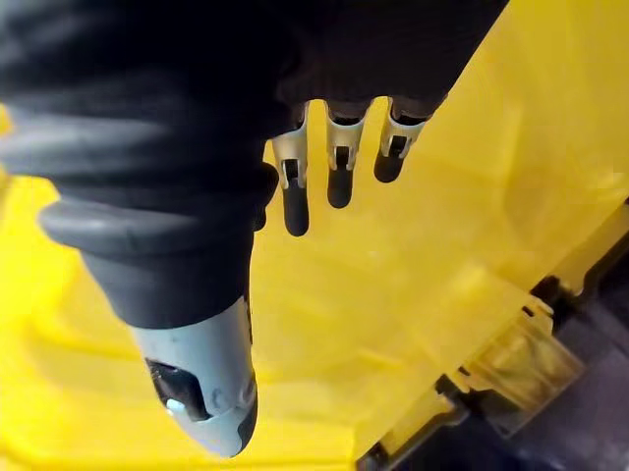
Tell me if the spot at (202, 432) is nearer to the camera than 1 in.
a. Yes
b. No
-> b
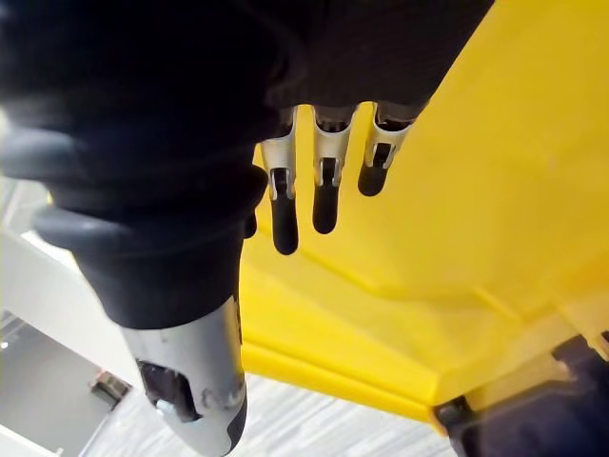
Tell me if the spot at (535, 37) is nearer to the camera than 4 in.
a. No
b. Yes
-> a
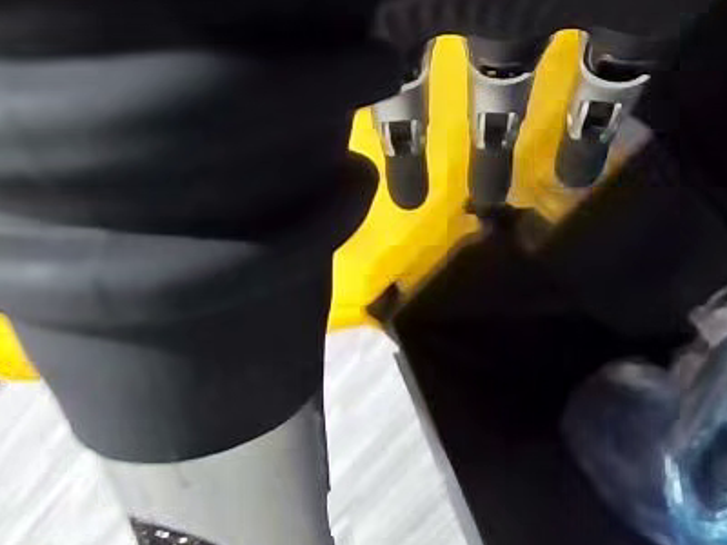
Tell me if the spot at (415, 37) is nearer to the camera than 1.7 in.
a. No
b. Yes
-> a
